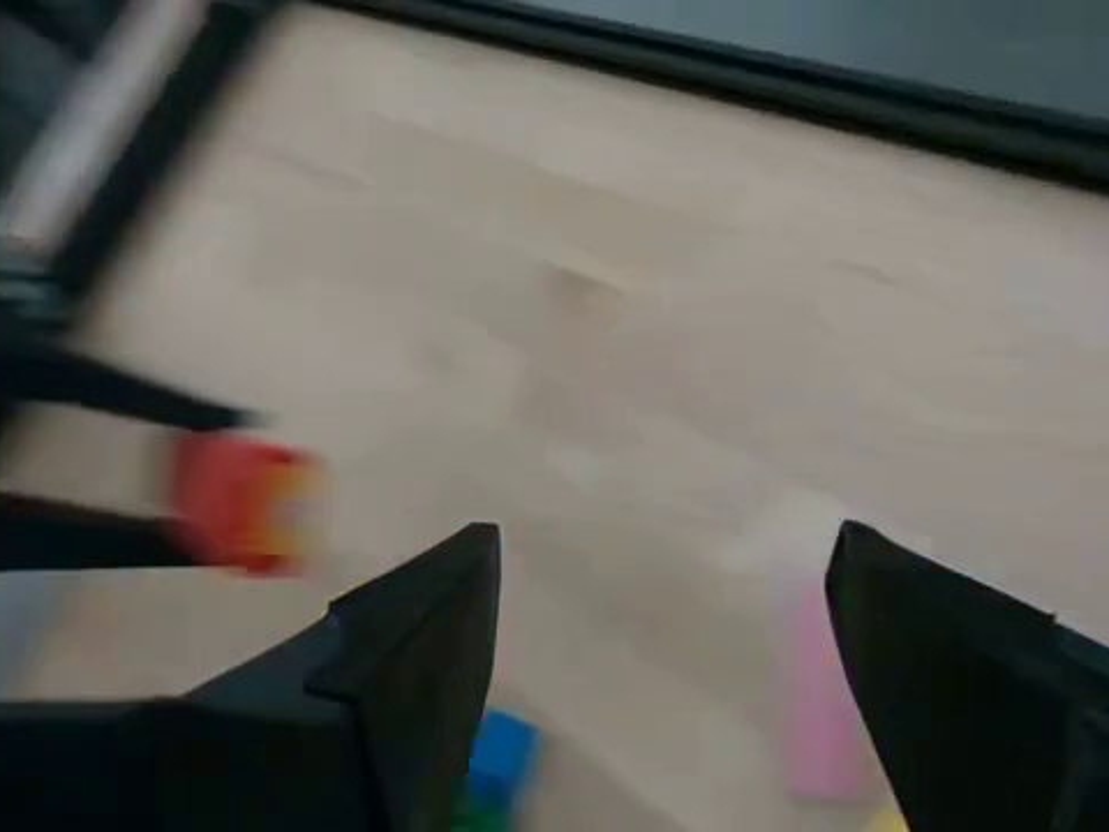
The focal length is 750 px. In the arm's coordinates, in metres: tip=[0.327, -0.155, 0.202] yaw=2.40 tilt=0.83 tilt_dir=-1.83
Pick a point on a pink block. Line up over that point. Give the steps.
Pink block: at (825, 759)
Going straight down, the gripper lands at: (877, 634)
Error right in the picture ≈ -0.022 m
Error up in the picture ≈ -0.044 m
Picture right, in the arm's axes = (cos(yaw), sin(yaw)) = (cos(2.40), sin(2.40)) = (-0.737, 0.675)
Picture up, in the arm's axes = (-sin(yaw), cos(yaw)) = (-0.675, -0.737)
Move = error right × picture right + error up × picture up = -0.022 × (-0.737, 0.675) + (-0.044) × (-0.675, -0.737) = (0.046, 0.018) m
Target = tip + move = (0.327, -0.155) + (0.046, 0.018) = (0.373, -0.137) m
Length of the move = √(0.046² + 0.018²) = 0.049 m
Lined up to begin with (within 0.02 m)? 0.049 ≥ 0.02, so no
